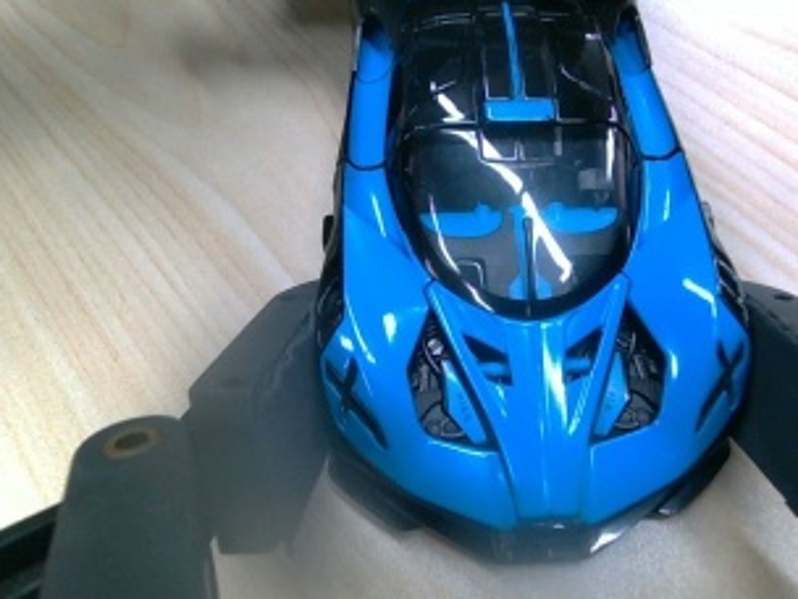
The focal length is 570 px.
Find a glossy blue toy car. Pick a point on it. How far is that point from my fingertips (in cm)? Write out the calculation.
Where the fingertips would meet: pixel (521, 316), depth ≈ 11.2 cm
Glossy blue toy car: pixel (534, 334), depth ≈ 7.5 cm
Ahead = object depth - fingertip depth = 7.5 - 11.2 = -3.7 cm
Right of the fingertips ≈ -0.1 cm
Down from the fingertips ≈ 0.0 cm
Total distance = √(ahead² + right² + down²) = √((-3.7)² + (-0.1)² + 0.0²) = 3.7 cm
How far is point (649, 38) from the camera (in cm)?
15.7
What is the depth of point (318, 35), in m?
0.158
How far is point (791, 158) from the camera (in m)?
0.134
